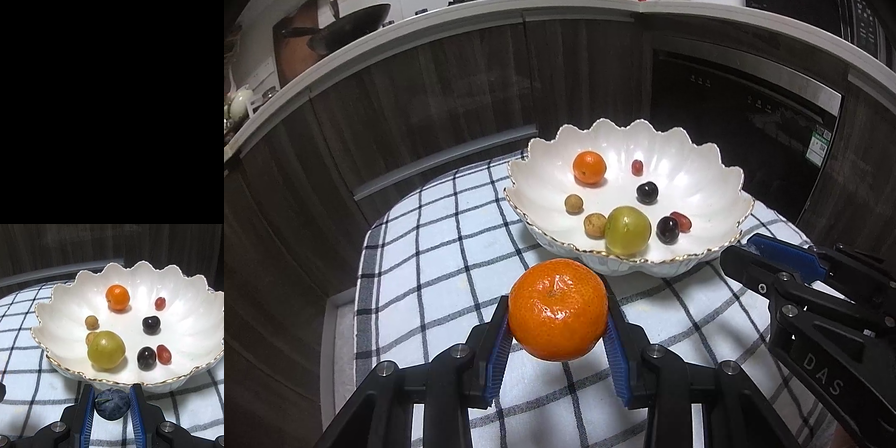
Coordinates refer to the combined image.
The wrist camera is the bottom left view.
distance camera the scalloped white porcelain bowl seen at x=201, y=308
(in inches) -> Around 11.6 in.
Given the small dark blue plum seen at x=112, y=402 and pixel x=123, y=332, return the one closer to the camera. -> The small dark blue plum seen at x=112, y=402, by the look of it.
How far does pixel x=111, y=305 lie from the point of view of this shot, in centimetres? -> Its depth is about 34.6 cm.
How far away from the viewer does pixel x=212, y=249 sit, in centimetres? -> The camera is 70.7 cm from pixel x=212, y=249.
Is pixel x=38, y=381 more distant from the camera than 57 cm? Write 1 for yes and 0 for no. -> 0
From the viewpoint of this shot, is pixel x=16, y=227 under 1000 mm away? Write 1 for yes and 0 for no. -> 1
